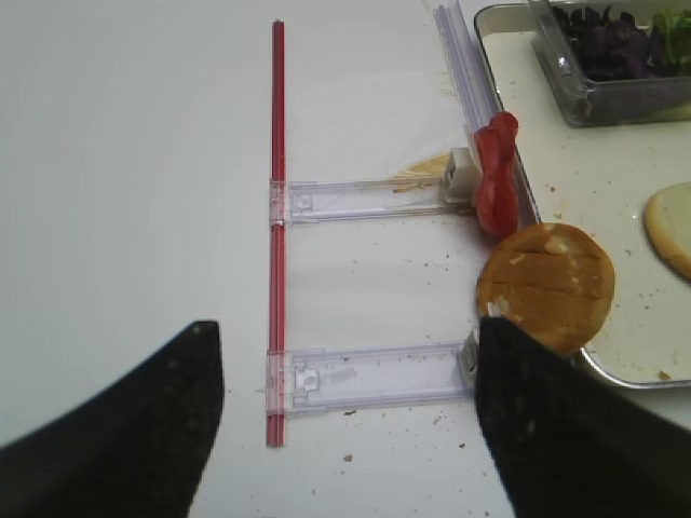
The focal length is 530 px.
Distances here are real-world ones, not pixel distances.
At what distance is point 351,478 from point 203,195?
23.1cm

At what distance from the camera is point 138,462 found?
0.250 ft

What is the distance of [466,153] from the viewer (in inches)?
14.74

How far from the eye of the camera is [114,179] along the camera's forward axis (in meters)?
0.421

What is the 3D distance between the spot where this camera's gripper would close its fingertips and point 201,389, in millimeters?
34

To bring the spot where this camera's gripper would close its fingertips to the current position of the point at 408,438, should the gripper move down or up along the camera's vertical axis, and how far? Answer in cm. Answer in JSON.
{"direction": "down", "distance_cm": 9.3}

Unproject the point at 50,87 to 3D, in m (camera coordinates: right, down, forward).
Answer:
(-0.267, -0.131, 0.481)

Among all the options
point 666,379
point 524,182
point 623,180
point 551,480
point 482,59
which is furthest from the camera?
point 482,59

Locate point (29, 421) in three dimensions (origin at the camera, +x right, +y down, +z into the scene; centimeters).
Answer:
(-19.0, 11.3, 32.0)

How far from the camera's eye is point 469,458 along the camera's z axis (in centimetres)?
30.6

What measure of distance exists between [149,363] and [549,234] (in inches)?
11.22

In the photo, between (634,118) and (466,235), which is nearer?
(466,235)

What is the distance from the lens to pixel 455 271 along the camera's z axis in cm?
37.2

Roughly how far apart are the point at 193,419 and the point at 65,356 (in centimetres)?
28.8

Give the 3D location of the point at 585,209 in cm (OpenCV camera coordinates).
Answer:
(17.9, -1.8, 39.9)

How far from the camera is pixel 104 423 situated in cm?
7.6

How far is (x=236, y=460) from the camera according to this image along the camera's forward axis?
1.006 feet

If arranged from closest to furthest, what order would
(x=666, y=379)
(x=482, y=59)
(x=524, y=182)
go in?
(x=666, y=379)
(x=524, y=182)
(x=482, y=59)

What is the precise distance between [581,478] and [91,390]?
32.6cm

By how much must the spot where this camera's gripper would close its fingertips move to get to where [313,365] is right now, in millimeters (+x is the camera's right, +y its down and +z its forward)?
(-22, 56, 215)

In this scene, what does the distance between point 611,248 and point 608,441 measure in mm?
348

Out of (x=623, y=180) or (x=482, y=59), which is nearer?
(x=623, y=180)

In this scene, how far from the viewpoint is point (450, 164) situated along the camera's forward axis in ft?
1.260

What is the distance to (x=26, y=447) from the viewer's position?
6.9 cm

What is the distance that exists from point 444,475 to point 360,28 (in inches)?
16.02

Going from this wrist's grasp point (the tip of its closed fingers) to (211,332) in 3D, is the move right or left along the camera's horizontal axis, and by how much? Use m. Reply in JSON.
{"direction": "left", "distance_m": 0.029}

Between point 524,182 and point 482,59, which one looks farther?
point 482,59
